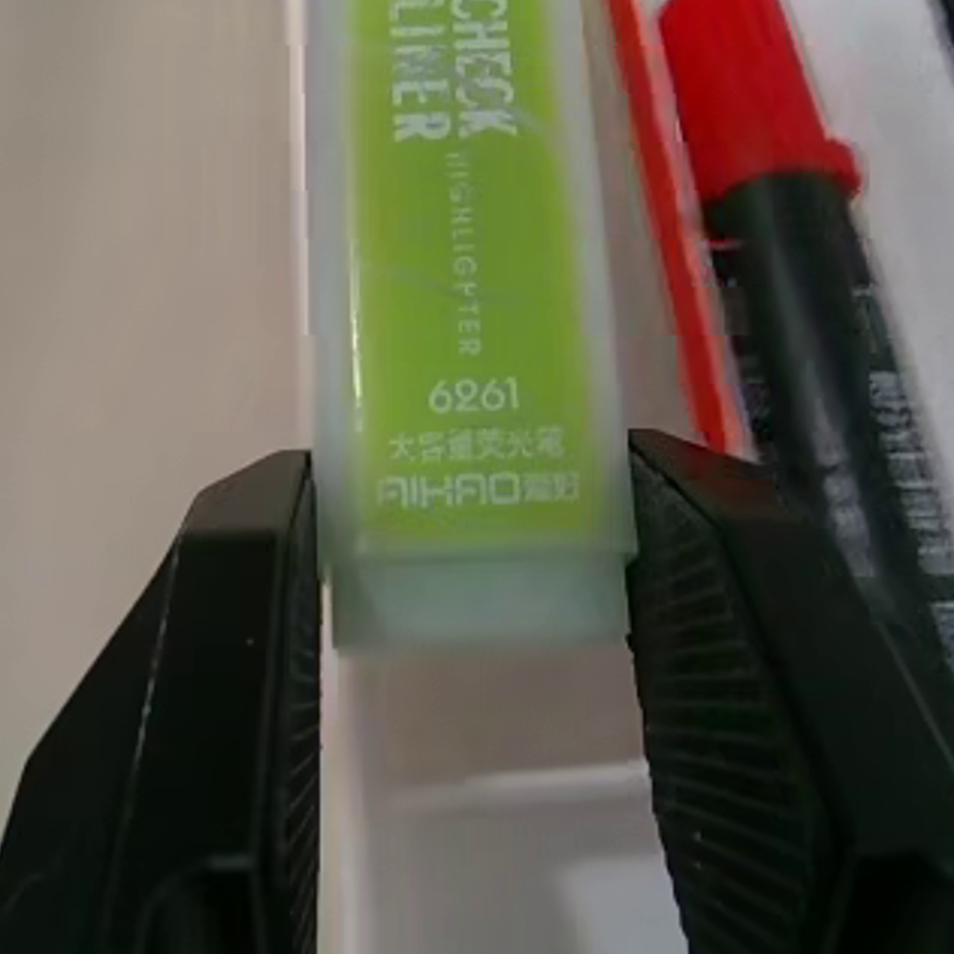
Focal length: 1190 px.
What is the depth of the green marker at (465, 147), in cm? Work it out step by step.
True span ≈ 2.3 cm
Edges: (306, 157), (593, 139)
Span in the image = √((593 - 306)² + (157 - 139)²) = 288 px
Distance = focal length · true span / span in the image = 1190 · 2.3 / 288 = 9.5 cm
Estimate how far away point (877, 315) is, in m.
0.135
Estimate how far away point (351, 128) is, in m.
0.096
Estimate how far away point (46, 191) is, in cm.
14.3
